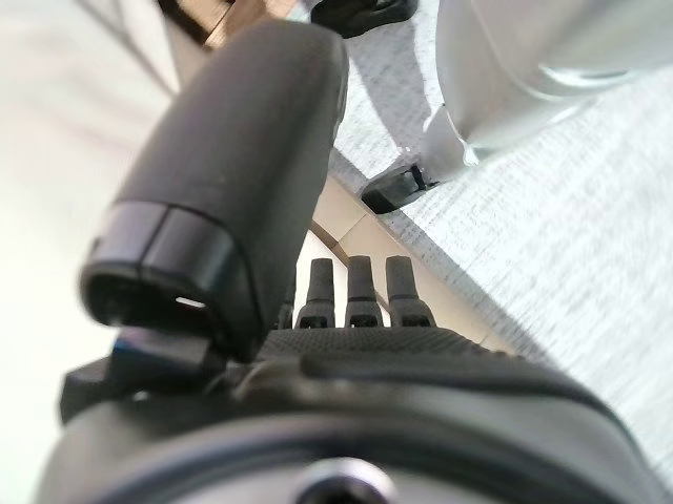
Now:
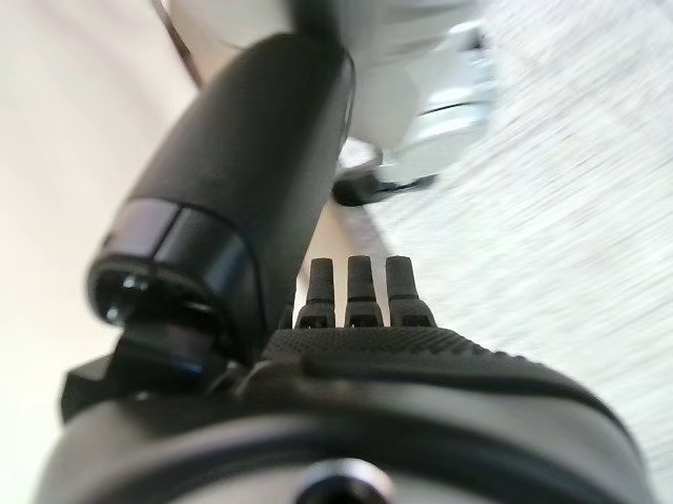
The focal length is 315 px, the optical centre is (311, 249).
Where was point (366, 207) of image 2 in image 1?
[403, 209]
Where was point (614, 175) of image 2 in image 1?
[640, 109]
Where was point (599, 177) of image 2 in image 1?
[626, 116]
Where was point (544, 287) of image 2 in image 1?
[605, 235]
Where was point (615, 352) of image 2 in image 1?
out of view
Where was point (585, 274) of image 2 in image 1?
[641, 211]
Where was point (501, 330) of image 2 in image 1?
[575, 289]
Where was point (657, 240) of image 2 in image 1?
out of view
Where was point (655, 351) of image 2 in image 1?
out of view
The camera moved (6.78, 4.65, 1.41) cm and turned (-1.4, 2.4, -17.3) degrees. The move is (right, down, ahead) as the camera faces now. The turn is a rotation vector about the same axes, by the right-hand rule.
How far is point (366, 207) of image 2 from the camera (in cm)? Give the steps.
Match in image 1: (403, 209)
Lens distortion: small
With the camera's turn undone = (403, 209) rotated by (1.4, -2.4, 17.3) degrees = (398, 229)
Parallax in x = 398 - 366 = 32 px
Pixels from centre = 398 - 311 = 87 px
Depth = (focal length · move right - pixels from centre · move ahead) / parallax = (315 · 6.78 - 87 · 1.41) / 32 = (2135.7 - 122.67) / 32 = 2013.03 / 32 = 62.9 cm
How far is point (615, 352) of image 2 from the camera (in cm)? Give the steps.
Match in image 1: out of view, so can't triangulate
Depth by eye ≈ 56.8 cm
